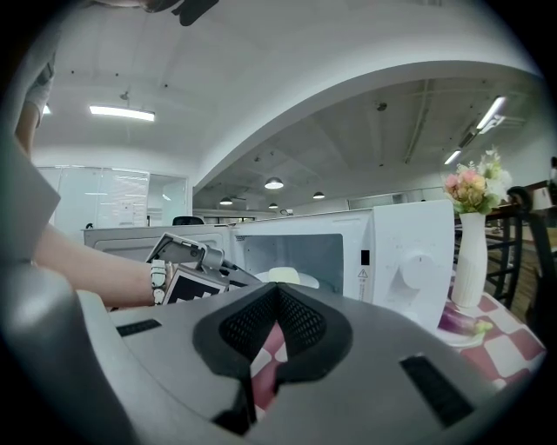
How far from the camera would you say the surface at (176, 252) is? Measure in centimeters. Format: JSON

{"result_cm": 16.7}

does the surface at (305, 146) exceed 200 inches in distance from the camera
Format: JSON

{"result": false}

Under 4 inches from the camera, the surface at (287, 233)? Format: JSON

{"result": false}

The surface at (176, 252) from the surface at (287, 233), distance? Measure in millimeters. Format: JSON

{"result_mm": 192}

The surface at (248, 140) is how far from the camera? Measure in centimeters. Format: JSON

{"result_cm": 153.9}

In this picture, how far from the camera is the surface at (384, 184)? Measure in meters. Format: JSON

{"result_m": 3.759}

